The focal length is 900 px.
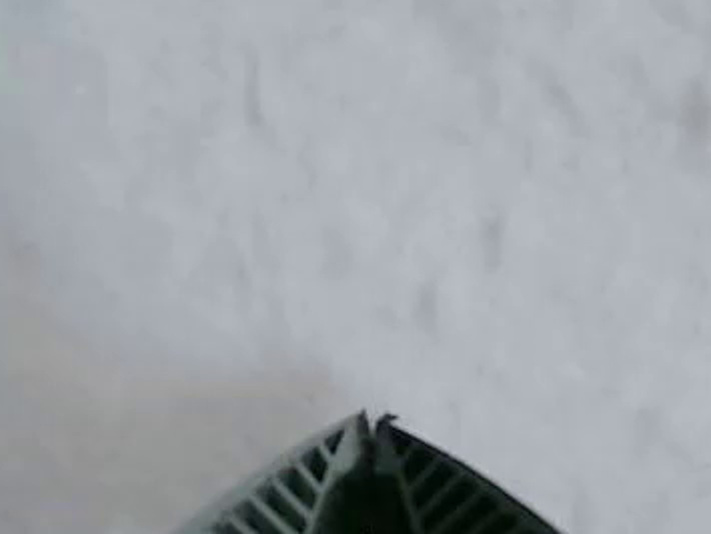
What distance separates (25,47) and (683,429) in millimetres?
119

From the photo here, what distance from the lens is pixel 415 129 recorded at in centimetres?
14.1

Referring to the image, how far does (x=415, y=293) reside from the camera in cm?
13.7

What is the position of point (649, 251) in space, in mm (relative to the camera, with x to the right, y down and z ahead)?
(44, -2, 133)

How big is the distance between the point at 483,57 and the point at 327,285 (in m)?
0.043

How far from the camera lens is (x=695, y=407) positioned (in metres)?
0.129

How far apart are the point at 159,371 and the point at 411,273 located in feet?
0.136

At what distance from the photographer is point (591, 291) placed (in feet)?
0.438

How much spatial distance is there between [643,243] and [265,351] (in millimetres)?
60

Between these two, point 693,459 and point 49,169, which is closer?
point 693,459

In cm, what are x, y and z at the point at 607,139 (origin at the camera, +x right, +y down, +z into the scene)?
(3.9, -2.0, 13.7)

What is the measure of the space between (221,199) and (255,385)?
30 mm

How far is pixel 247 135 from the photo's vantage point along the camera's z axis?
0.476 ft

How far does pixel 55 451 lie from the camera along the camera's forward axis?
0.464 feet

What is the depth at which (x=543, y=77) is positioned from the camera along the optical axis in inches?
5.51

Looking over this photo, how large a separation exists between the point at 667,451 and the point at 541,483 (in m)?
0.019

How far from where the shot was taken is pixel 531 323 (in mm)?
134

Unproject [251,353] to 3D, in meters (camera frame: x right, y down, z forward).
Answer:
(-0.016, 0.013, 0.139)

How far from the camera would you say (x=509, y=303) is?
135 millimetres
